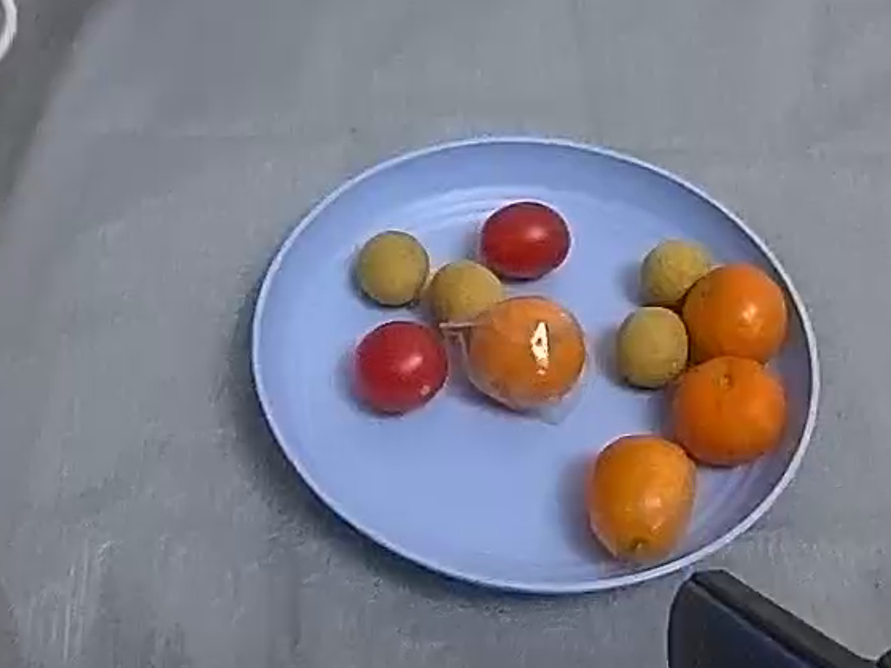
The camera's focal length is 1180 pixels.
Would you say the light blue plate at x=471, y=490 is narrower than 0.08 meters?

no

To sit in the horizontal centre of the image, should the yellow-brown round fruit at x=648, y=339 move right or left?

left

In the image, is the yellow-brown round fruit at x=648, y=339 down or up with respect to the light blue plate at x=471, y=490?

up

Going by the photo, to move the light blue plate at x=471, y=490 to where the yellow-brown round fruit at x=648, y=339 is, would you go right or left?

right

